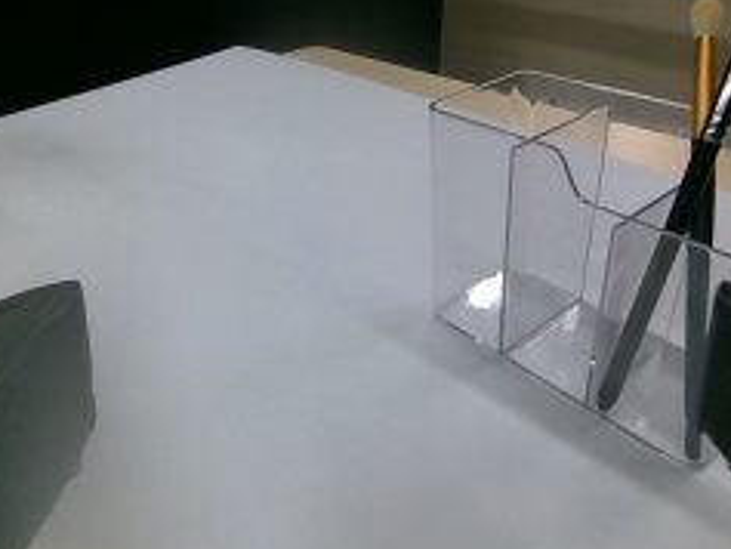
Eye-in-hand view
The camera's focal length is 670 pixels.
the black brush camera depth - 225 millimetres
